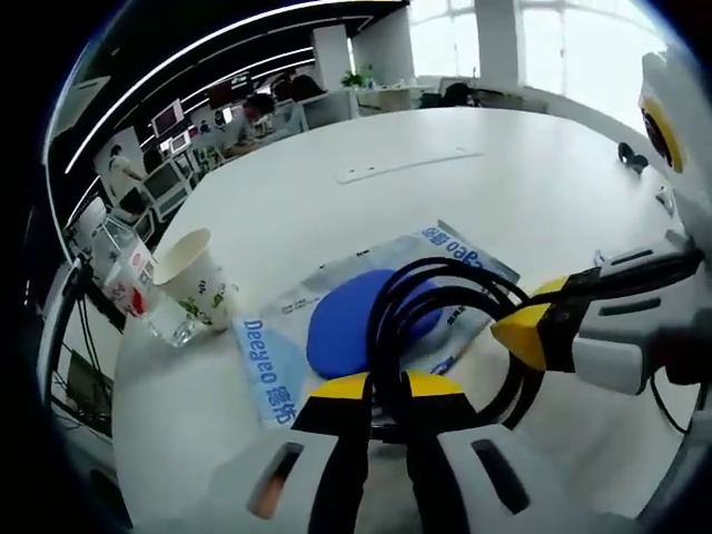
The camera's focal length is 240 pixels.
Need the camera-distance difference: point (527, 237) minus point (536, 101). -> -122.8 cm
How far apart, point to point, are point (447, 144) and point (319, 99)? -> 161.6 cm
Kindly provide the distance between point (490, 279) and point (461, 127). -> 62.9 cm
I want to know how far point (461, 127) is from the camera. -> 56.3 cm
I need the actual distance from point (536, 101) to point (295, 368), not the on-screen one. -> 273.2 cm
